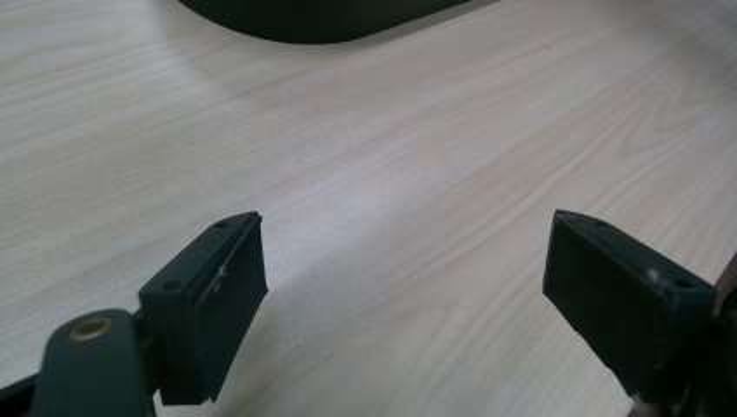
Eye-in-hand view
I want to know how far pixel column 668, row 79 is from the camera. Roughly is fine. The depth is 25 centimetres.
Pick the farther one: pixel column 112, row 228 or pixel column 444, row 127. Looks like pixel column 444, row 127.
What distance separates pixel column 256, row 51 from the camera? Roughly is fine. I'd estimate 17 centimetres.
